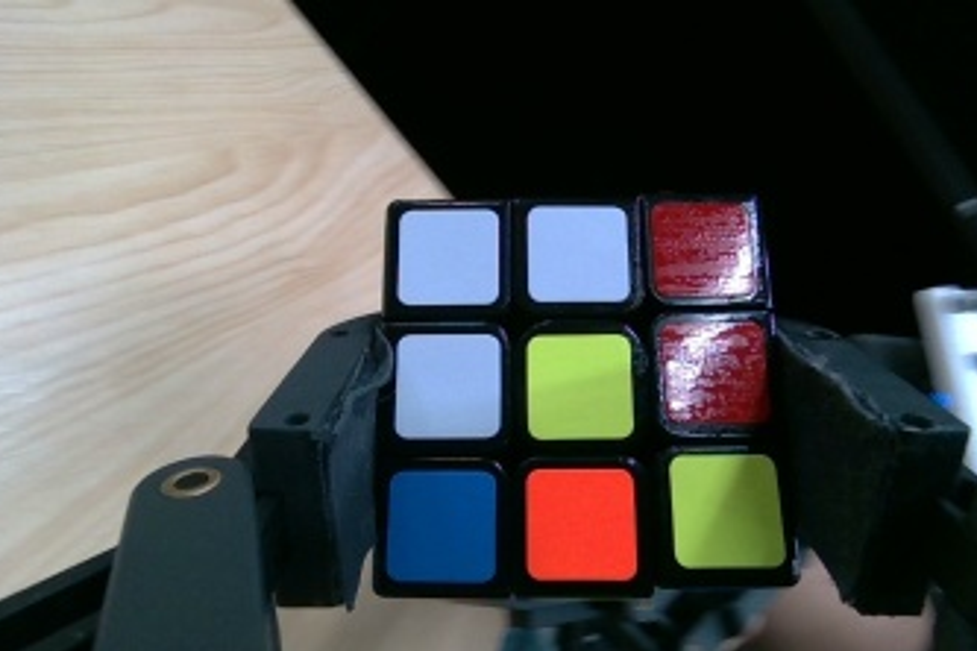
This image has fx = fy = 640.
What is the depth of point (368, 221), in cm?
39.3
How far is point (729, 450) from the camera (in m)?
0.091
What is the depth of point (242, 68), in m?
0.377
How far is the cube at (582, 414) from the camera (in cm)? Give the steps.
Actual size ≈ 6.0 cm
Edge pixels: (578, 199), (587, 595)
Apparent size = √((587 − 578)² + (595 − 199)²) = 396 px
Distance = focal length × actual size ÷ apparent size = 640 × 6.0 ÷ 396 = 9.7 cm
